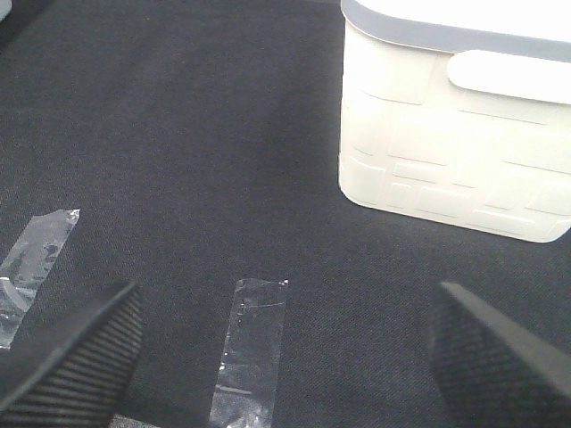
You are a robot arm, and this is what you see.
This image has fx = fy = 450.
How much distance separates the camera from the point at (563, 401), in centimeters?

roughly 6.8 centimeters

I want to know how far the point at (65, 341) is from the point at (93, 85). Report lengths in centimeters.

roughly 53.2 centimeters

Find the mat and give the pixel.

(179, 134)

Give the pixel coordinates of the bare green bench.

No bare green bench in view, so I can't say.

